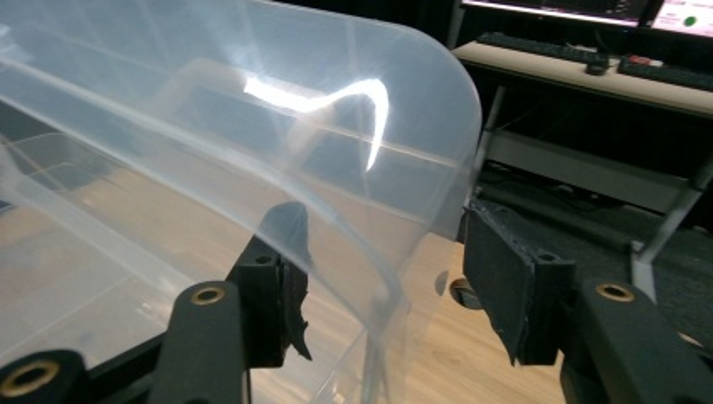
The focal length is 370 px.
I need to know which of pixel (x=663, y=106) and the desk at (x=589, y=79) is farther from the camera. the desk at (x=589, y=79)
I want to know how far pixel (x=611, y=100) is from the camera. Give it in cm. 92.5 centimetres
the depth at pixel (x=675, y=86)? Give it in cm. 102.7 centimetres
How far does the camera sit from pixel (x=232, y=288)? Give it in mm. 70 millimetres
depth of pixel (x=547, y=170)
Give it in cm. 157.4 centimetres
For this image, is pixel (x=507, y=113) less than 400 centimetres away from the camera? yes
